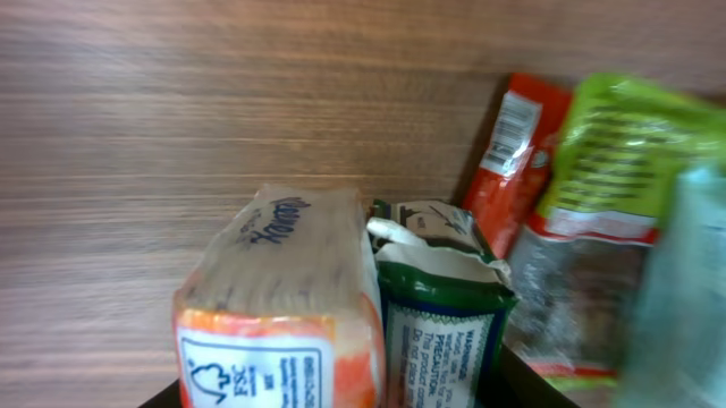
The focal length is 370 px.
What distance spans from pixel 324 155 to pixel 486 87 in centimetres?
7.4

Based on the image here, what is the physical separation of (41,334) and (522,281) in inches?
8.68

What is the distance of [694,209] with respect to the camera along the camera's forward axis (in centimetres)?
13.6

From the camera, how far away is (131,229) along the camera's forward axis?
0.154 meters

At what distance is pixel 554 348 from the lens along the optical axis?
0.178 metres

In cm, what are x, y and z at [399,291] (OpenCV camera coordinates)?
(0.6, 1.5, 6.2)

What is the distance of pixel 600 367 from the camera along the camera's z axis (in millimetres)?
183

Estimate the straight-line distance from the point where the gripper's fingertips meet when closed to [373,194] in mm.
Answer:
79

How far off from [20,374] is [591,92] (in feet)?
0.891

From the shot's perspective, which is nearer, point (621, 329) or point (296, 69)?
point (296, 69)

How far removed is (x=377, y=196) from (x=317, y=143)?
35 millimetres

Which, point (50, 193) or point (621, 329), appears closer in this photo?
point (50, 193)

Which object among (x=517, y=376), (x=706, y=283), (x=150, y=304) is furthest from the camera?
(x=150, y=304)

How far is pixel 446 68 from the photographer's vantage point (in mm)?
151

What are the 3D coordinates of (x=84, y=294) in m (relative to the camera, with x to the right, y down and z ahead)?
(-0.123, 0.039, 0.161)

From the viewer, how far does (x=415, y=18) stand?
14.3 cm

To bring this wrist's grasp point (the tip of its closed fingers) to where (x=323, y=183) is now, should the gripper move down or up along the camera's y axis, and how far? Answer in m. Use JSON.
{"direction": "up", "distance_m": 0.043}

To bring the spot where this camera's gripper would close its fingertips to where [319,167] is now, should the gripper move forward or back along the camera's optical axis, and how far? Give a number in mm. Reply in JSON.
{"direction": "forward", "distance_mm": 61}

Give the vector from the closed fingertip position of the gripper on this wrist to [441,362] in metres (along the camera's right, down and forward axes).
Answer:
(0.014, -0.007, -0.033)

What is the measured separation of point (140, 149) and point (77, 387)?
0.405 ft

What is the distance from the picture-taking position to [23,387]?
0.171 meters

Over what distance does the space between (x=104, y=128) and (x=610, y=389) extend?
26.0cm

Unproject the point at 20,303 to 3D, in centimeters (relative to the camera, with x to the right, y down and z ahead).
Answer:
(-14.9, 4.3, 15.8)

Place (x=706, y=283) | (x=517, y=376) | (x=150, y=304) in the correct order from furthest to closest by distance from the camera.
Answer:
1. (x=150, y=304)
2. (x=706, y=283)
3. (x=517, y=376)

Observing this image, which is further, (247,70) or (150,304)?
(150,304)

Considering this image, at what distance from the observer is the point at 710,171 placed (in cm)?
13.9

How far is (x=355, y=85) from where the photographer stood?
14.8 centimetres
